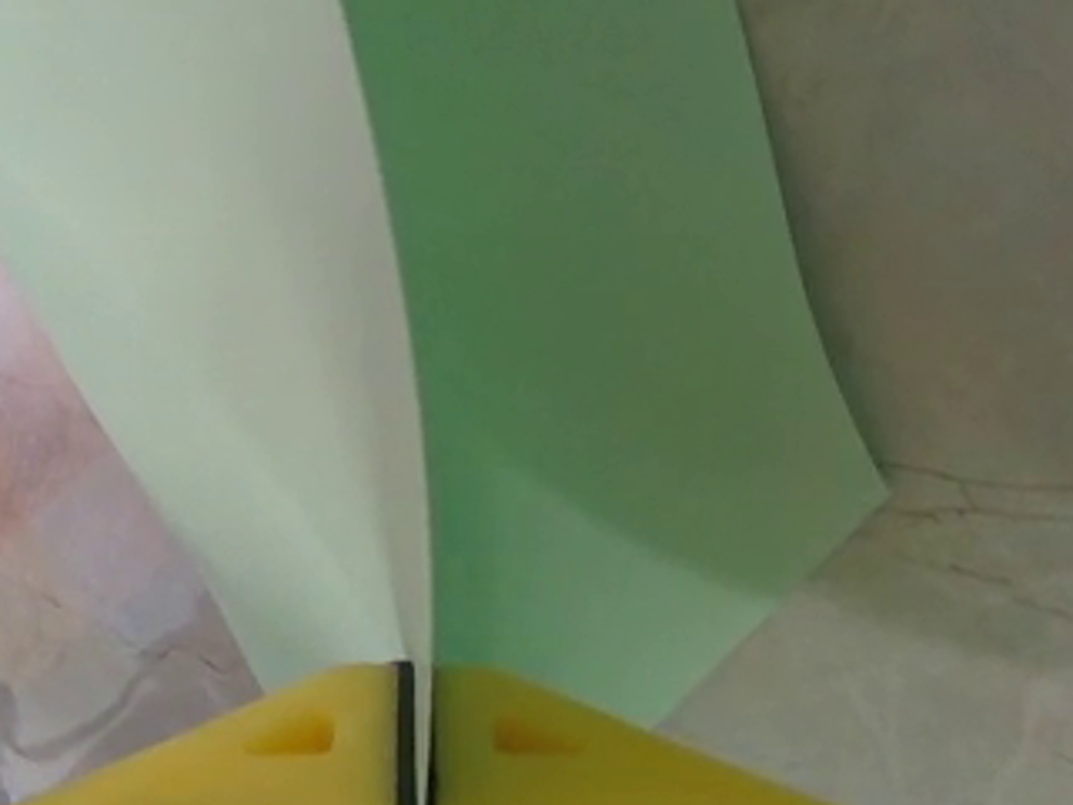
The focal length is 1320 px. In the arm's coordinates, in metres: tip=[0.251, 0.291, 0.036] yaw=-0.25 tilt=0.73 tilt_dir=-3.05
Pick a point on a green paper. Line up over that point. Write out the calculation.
Green paper: pixel (646, 459)
Where the gripper would land: (528, 608)
Offset right in the picture ~ 0.005 m
Offset up in the picture ~ 0.016 m
Picture right, in the arm's axes = (cos(yaw), sin(yaw)) = (cos(-0.25), sin(-0.25)) = (0.969, -0.247)
Picture up, in the arm's axes = (-sin(yaw), cos(yaw)) = (0.247, 0.969)
Move = offset right * picture right + offset up * picture up = 0.005 * (0.969, -0.247) + 0.016 * (0.247, 0.969) = (0.009, 0.014) m
Target = tip + move = (0.251, 0.291) + (0.009, 0.014) = (0.260, 0.305) m
Distance to move = sqrt(0.009**2 + 0.014**2) = 0.017 m
Lined up to begin with (within 0.02 m)? 0.017 < 0.02, so yes
